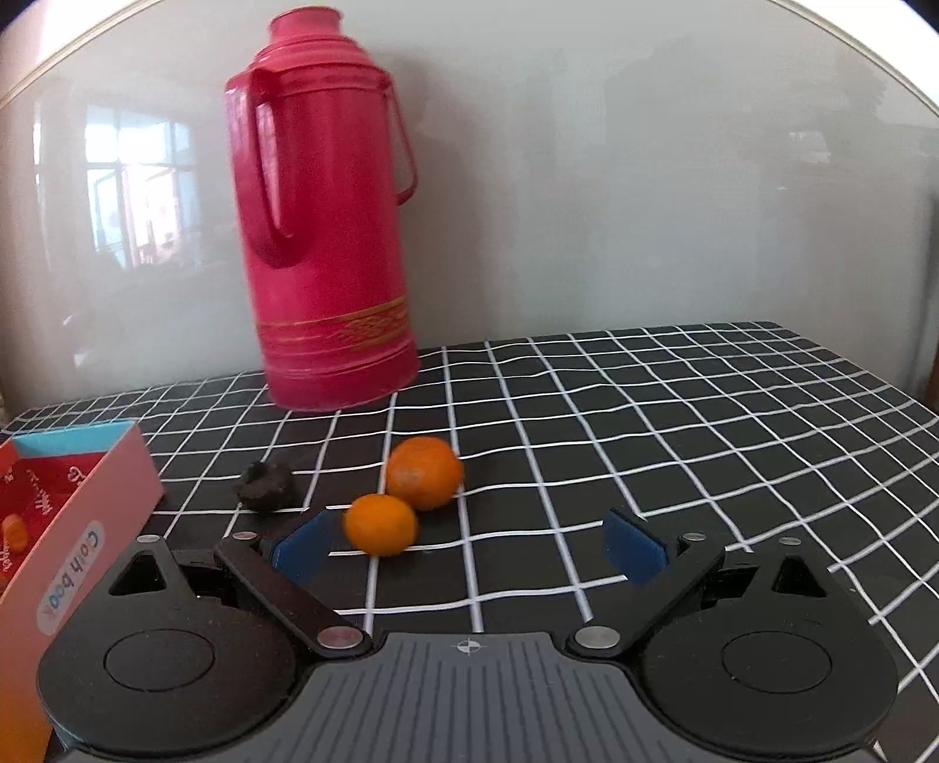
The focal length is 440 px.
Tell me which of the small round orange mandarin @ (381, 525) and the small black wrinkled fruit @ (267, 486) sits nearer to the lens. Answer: the small round orange mandarin
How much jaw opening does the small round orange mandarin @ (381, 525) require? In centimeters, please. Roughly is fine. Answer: 4 centimeters
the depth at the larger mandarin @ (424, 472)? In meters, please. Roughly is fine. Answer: 0.22 meters
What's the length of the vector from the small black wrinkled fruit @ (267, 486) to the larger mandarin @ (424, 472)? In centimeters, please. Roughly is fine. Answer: 9 centimeters
